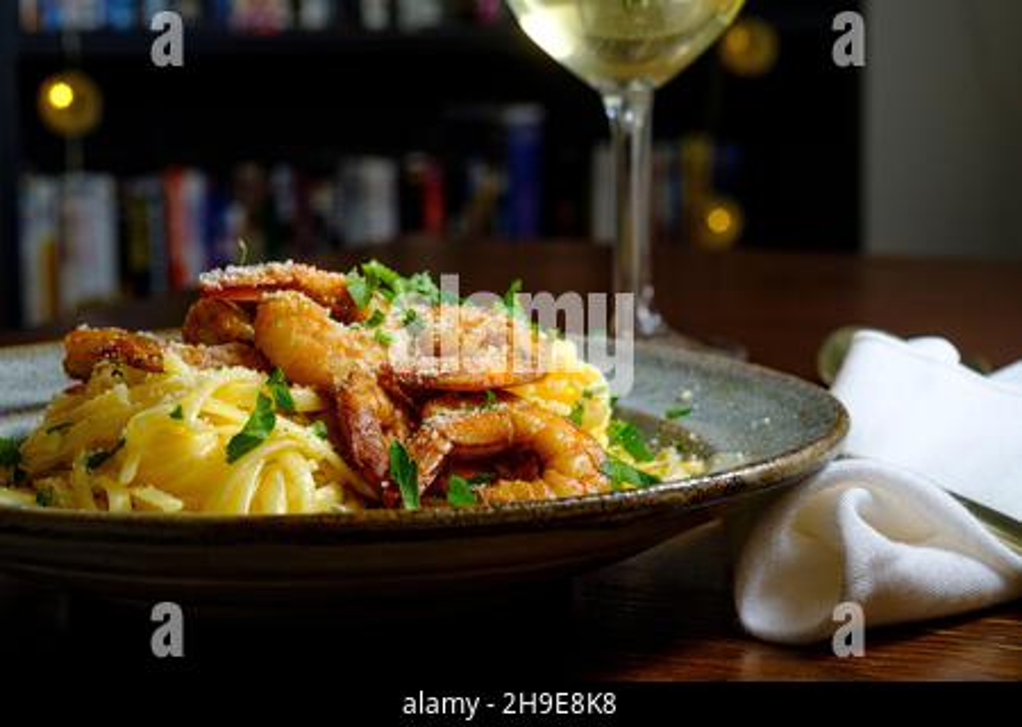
Does the cooked shrimp at (337, 378) fit in 0.0084m of space side to side? Reply YES or NO. -> NO.
Does the wine glass stem fit in 0.03m of space side to side? Reply YES or NO. -> YES.
Between the cooked shrimp at (337, 378) and the wine glass stem at (634, 198), how far is it? -> Approximately 0.352m.
The cooked shrimp at (337, 378) is how far from the camera? -> It's 0.673m away.
How long is the wine glass stem please? -> 0.096m end to end.
